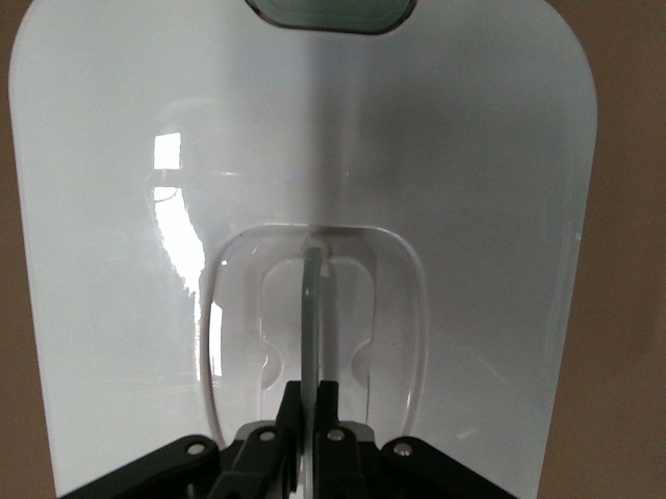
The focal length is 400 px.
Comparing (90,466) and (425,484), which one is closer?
(425,484)

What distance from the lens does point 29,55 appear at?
0.564ft

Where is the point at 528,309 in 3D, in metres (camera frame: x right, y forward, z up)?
(0.106, 0.221, -0.030)

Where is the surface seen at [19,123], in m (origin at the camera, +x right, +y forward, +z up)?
(-0.141, 0.178, 0.058)

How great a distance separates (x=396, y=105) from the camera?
19.1 centimetres

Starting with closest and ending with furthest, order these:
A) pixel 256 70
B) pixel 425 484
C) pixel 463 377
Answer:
pixel 425 484
pixel 256 70
pixel 463 377

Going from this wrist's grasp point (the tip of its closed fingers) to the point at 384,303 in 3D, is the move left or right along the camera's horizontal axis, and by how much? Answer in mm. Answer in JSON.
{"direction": "right", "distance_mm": 36}

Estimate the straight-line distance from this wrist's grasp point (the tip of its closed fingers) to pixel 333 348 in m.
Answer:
0.051

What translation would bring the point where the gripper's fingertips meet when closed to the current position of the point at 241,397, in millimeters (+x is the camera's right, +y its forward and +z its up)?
(-41, 53, -15)

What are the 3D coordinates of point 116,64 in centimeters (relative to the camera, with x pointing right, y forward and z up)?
(-9.8, 17.7, 8.4)

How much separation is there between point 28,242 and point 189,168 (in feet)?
0.274

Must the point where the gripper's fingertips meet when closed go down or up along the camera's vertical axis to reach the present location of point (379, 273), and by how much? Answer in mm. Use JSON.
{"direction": "up", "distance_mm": 52}

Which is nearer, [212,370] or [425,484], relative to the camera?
[425,484]

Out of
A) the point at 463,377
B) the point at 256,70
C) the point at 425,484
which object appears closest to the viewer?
the point at 425,484

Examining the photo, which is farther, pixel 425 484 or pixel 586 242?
pixel 586 242

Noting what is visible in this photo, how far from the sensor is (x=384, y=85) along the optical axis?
188 mm

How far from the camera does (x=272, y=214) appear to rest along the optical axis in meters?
0.201

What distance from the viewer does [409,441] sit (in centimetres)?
11.2

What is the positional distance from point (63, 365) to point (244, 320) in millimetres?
94

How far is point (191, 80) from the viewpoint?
182mm

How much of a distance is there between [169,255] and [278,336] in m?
0.069

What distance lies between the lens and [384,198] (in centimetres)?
20.1

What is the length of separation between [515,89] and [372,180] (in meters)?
0.082

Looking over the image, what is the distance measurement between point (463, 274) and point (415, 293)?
0.089 ft

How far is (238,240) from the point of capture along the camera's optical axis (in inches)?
8.04

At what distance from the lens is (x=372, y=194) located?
0.657 feet
